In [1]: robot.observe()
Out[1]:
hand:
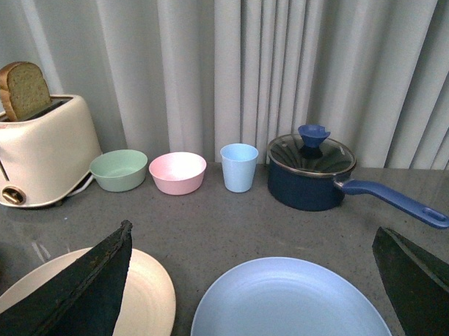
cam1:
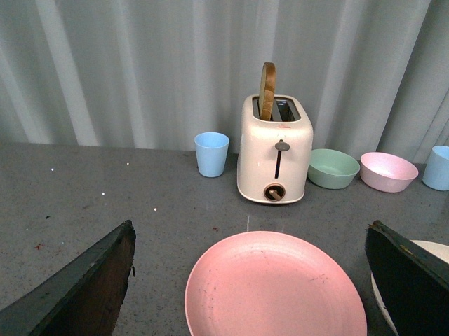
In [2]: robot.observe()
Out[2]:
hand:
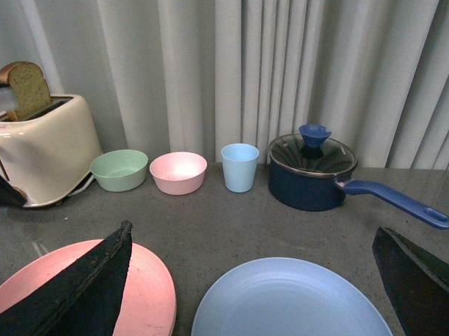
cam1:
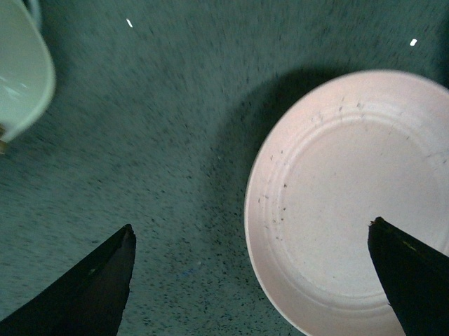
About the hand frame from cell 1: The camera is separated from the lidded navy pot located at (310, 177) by 513 millimeters.
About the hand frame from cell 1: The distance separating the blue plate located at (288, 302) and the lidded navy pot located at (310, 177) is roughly 219 millimeters.
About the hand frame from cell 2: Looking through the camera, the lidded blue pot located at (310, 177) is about 512 millimeters away.
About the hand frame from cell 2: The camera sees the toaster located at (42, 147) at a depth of 501 millimeters.
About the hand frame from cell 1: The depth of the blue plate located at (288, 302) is 377 millimeters.
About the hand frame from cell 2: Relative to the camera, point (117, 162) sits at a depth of 657 millimeters.
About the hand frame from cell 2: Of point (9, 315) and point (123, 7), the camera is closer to point (9, 315).
